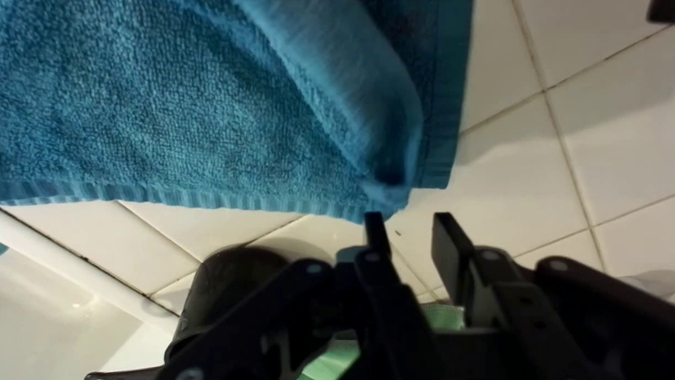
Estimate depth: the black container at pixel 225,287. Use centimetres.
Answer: 23.3 centimetres or so.
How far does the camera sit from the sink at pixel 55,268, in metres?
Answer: Estimated at 0.260 metres.
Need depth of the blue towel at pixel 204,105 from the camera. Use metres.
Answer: 0.188 metres from the camera.
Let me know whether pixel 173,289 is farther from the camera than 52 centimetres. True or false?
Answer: False
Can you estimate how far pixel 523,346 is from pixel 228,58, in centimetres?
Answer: Best guess: 15.4 centimetres.
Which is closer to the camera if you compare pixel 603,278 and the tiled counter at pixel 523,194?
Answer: Going with pixel 603,278.
